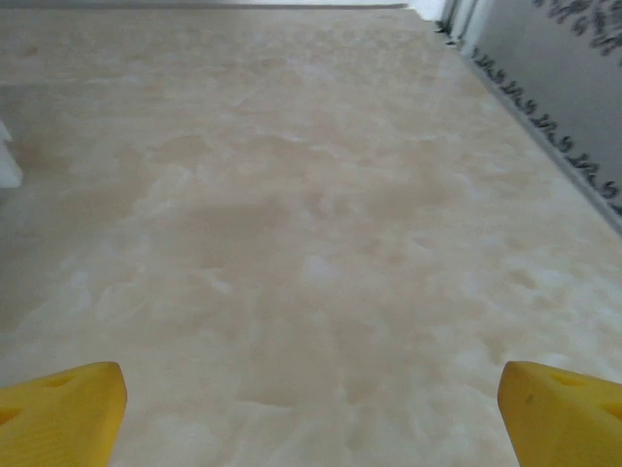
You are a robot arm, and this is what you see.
Of the two, the point at (274, 88) and the point at (515, 368), the farther is the point at (274, 88).
The point at (31, 251) sits 18.7 centimeters from the camera.
The point at (604, 115) sits 30.8 centimeters from the camera.
Of the point at (226, 200) and the point at (163, 66), the more remote from the camera is the point at (163, 66).
From where the picture was taken, the point at (456, 399) is about 15.9 centimeters away.
The segment joining the point at (31, 251) and the point at (456, 399) has a length of 21.0 centimeters.
